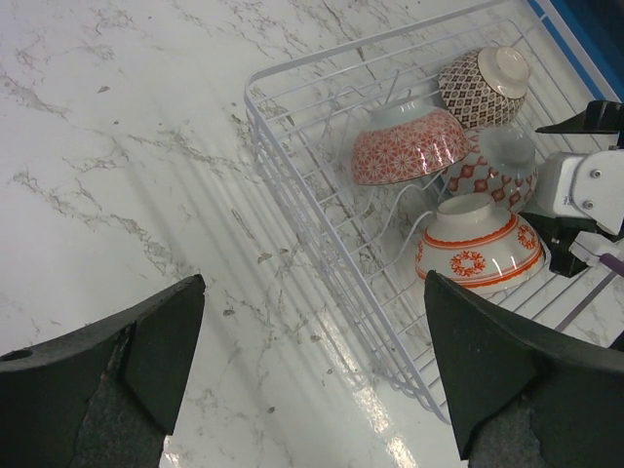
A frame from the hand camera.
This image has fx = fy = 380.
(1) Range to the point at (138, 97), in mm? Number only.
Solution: 379
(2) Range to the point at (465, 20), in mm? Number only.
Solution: 569
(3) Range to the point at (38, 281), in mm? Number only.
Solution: 309
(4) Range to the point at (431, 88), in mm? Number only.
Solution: 507
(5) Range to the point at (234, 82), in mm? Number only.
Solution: 418
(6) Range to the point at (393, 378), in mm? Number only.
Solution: 359
